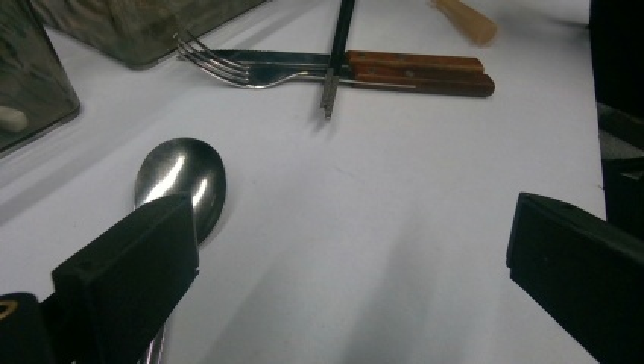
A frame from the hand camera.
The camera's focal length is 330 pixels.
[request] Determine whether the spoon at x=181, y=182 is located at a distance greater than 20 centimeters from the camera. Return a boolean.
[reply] false
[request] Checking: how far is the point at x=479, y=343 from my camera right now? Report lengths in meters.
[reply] 0.123 meters.
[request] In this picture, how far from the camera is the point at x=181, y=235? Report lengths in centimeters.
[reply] 7.6 centimeters from the camera.
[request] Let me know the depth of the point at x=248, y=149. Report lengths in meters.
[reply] About 0.168 meters.
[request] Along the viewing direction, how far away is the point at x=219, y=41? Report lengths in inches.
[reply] Roughly 8.8 inches from the viewpoint.
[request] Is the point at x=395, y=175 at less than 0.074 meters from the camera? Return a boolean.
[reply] false
